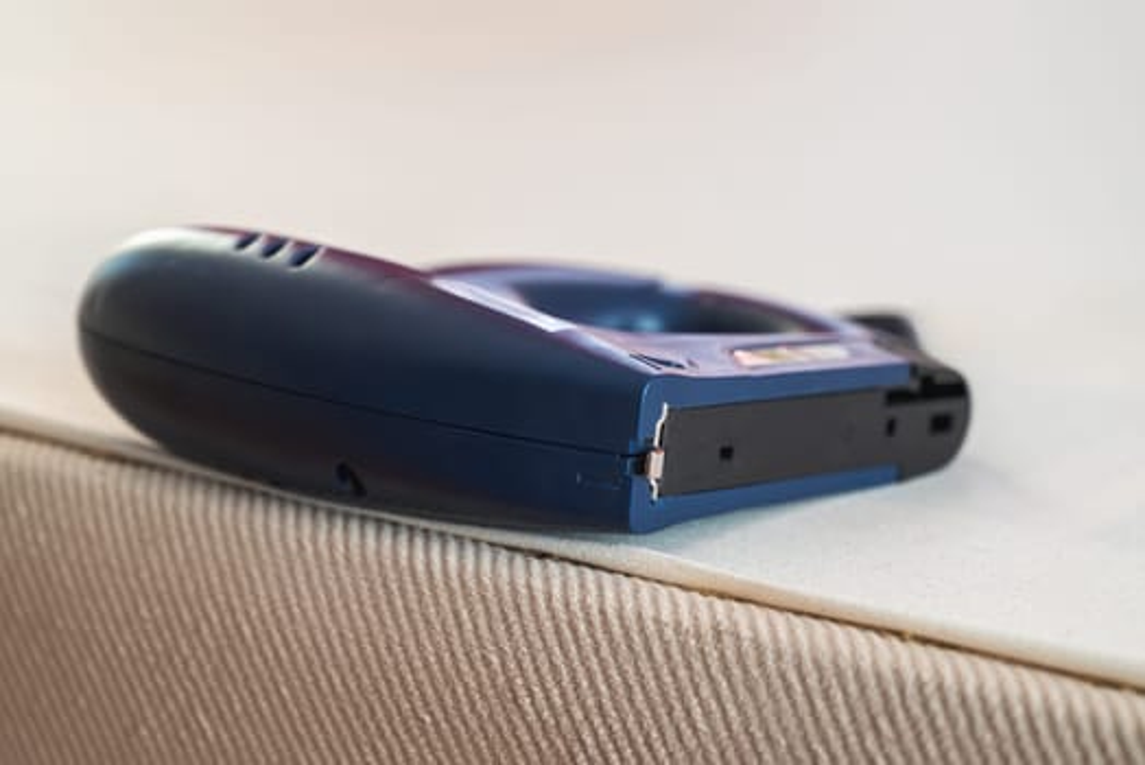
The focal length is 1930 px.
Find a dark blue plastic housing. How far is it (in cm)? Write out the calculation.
Location: (499, 385)
Endpoints: (86, 339), (964, 431)
Apparent size = √((964 - 86)² + (431 - 339)²) = 883 px
Real size ≈ 21.0 cm
Distance = focal length × real size / apparent size = 1930 × 21.0 / 883 = 45.9 cm
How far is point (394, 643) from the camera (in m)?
0.452
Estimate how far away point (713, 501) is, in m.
0.464
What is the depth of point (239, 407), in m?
0.464
